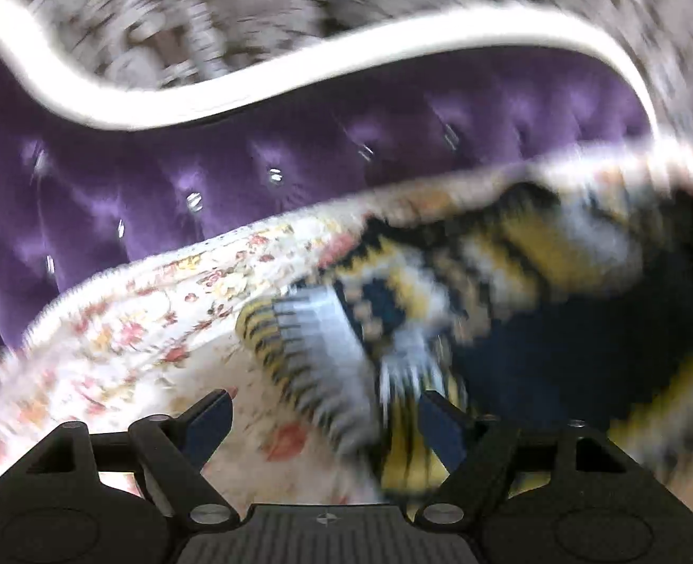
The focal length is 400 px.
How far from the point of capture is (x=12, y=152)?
29.4 cm

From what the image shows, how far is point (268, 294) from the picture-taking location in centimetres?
29.8

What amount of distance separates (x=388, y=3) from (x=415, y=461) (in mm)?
437

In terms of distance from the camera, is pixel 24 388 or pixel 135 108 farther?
pixel 135 108

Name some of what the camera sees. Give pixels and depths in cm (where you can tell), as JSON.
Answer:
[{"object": "floral bedspread", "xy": [145, 335], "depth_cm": 28.3}, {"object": "small knitted sweater", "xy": [568, 335]}]

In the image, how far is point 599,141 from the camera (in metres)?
0.41

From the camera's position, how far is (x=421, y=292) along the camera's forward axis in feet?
0.81

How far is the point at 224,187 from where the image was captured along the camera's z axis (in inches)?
15.21

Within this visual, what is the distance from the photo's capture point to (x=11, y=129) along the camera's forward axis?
287 millimetres

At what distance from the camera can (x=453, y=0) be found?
1.179 ft

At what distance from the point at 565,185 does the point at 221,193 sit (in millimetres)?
362

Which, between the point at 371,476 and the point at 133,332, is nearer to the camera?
the point at 371,476

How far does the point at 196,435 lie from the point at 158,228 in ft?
1.10

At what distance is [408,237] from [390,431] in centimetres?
19.0

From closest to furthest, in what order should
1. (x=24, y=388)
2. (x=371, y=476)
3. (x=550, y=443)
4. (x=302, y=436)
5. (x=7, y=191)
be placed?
1. (x=550, y=443)
2. (x=371, y=476)
3. (x=302, y=436)
4. (x=24, y=388)
5. (x=7, y=191)

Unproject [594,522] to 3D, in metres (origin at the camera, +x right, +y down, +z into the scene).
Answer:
(0.044, 0.040, 0.049)

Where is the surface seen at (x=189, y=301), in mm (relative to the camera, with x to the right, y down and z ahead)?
(-130, 15, 309)

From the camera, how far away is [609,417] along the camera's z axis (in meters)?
0.16
